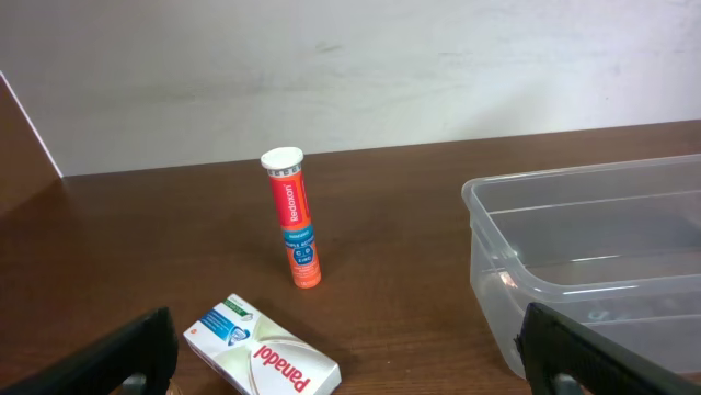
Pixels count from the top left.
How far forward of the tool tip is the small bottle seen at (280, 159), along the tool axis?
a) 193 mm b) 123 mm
a

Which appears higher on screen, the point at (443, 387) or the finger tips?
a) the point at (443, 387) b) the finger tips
b

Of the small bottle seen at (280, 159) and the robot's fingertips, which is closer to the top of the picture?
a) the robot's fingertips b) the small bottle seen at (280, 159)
b

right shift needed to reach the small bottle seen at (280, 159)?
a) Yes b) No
b

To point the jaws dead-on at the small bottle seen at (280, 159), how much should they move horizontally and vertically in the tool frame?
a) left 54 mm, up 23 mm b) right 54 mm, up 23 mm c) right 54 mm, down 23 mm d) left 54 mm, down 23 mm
d

